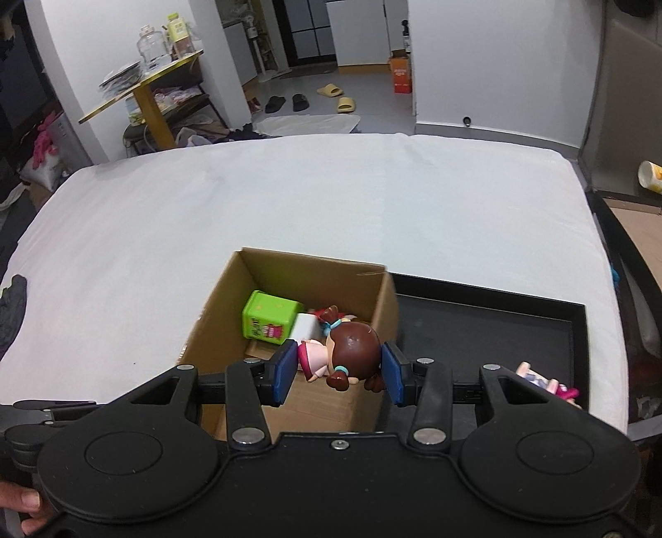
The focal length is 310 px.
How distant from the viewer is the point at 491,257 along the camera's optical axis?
0.363 m

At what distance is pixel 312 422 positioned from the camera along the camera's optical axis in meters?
0.265

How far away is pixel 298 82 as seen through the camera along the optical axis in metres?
2.339

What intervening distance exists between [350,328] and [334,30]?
9.236ft

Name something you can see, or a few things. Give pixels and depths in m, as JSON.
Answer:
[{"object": "brown-haired doll", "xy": [352, 348], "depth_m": 0.123}, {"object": "table", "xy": [331, 199], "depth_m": 0.491}, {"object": "cardboard box", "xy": [385, 298], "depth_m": 0.239}]

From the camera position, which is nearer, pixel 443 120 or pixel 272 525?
pixel 272 525

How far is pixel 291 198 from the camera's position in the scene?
0.511 m

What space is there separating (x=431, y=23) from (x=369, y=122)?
2.327 feet

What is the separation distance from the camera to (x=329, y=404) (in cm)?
27.7

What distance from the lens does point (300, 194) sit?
0.514 m

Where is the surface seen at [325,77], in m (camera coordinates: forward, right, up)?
(2.313, -0.131, 1.730)

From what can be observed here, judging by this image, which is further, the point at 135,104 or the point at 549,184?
the point at 135,104

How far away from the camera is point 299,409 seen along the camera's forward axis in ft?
0.907

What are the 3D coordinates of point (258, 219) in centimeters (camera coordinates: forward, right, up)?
(48.8, -13.4, 8.9)

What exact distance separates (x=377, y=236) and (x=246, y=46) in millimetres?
3082

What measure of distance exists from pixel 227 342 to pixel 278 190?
32.7 centimetres

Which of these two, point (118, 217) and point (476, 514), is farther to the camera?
point (118, 217)

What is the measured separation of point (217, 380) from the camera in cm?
8.9
